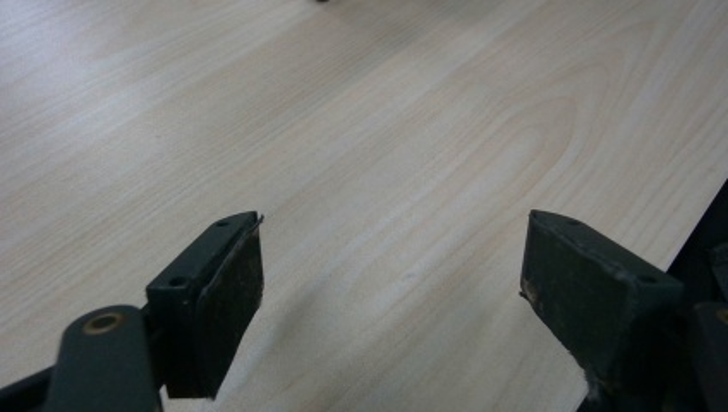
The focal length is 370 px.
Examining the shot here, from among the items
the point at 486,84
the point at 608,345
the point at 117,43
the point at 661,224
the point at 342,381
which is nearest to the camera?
the point at 608,345

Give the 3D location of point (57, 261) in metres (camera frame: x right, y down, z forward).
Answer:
(-0.105, 0.019, 0.127)

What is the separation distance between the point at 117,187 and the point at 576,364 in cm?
16.9

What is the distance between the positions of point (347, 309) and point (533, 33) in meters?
0.16

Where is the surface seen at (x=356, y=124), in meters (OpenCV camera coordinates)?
(-0.003, -0.034, 0.156)

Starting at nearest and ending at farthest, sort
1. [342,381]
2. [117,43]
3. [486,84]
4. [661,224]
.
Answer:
[342,381] → [661,224] → [486,84] → [117,43]

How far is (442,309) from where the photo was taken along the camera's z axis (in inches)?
4.59

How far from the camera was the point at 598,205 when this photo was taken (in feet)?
0.44

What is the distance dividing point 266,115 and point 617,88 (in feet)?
0.51

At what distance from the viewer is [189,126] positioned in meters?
0.16

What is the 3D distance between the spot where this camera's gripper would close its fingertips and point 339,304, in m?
0.03

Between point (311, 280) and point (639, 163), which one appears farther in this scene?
point (639, 163)

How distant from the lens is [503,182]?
0.14 m

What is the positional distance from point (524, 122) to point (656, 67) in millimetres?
76

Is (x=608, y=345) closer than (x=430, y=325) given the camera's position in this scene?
Yes

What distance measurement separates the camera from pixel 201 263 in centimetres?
7.0

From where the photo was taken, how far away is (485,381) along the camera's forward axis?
0.348ft

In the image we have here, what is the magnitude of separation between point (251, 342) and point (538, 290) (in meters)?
0.08

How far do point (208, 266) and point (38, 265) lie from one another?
10.0 centimetres

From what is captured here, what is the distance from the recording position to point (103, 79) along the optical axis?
17.3 centimetres

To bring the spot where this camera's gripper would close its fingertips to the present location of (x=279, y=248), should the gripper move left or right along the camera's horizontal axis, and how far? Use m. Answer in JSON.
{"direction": "left", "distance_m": 0.039}

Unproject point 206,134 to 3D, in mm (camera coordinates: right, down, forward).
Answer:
(-66, -30, 155)

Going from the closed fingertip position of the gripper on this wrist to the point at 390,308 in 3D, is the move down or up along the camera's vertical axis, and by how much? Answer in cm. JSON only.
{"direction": "down", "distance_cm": 2.5}

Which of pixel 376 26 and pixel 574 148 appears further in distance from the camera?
pixel 376 26

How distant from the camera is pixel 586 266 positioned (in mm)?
73

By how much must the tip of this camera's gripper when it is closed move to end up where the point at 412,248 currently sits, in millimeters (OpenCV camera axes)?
(7, 7, 14)

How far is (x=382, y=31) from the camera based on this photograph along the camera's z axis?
0.19 metres
